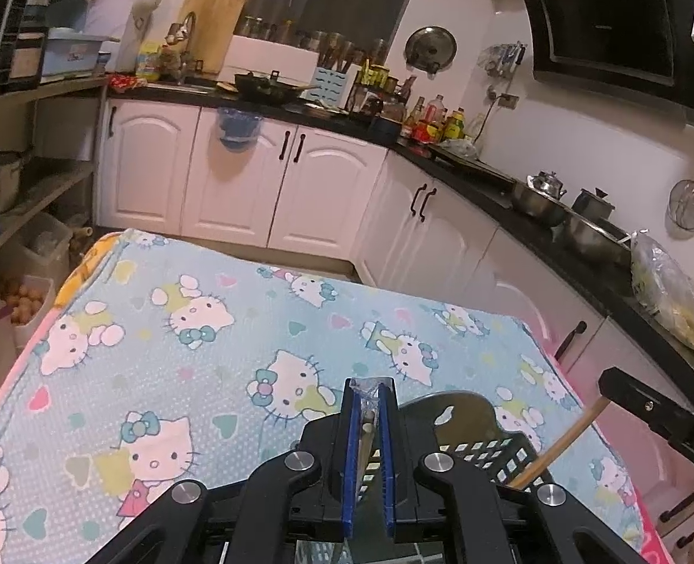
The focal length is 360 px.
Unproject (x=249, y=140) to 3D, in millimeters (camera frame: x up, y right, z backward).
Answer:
(556, -385, -1317)

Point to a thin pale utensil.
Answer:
(367, 439)

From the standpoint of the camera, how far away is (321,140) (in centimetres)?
142.7

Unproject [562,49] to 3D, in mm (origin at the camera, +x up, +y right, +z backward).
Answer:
(991, 868, -1079)

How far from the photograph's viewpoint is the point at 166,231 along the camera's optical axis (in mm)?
1474

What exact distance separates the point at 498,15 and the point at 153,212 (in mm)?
2220

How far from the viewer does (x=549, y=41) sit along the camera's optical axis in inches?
44.32

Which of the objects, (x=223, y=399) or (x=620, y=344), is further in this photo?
(x=620, y=344)

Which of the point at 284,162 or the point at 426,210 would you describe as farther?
the point at 284,162

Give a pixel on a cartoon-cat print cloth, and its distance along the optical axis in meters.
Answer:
(163, 342), 0.359 meters

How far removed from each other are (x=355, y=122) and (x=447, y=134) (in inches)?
20.00

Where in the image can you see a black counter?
(563, 224)

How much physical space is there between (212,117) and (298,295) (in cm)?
109.9

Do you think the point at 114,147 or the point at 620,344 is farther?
the point at 114,147

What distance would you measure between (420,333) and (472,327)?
128mm

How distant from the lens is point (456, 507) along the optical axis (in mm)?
60

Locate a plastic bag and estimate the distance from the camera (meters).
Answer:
[669,295], 0.425 meters

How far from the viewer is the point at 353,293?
576 mm

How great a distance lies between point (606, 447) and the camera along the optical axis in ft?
1.314

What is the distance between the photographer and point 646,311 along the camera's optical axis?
0.461m

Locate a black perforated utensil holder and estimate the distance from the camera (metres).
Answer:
(510, 451), 0.232 metres

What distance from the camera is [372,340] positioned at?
483 mm
